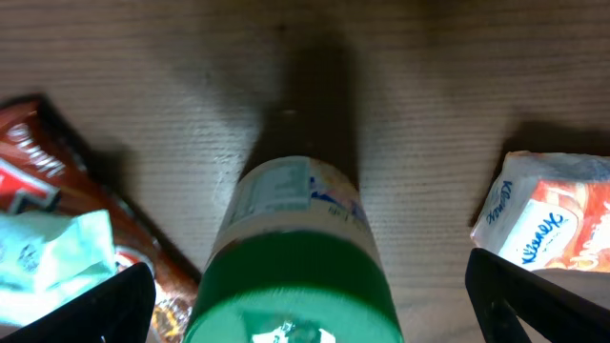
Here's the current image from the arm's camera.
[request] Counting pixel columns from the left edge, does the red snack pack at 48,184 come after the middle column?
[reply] No.
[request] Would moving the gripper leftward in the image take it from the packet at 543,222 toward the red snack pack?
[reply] Yes.
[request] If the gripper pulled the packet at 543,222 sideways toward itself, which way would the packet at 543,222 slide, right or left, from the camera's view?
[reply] Left.
